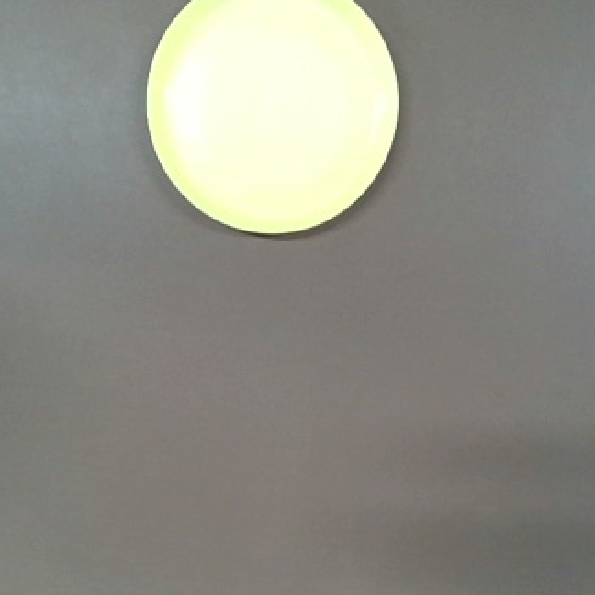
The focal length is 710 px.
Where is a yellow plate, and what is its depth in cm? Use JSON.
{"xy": [272, 78], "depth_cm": 52.9}
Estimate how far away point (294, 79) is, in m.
0.529
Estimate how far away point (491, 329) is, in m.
0.566
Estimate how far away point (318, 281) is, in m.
0.562
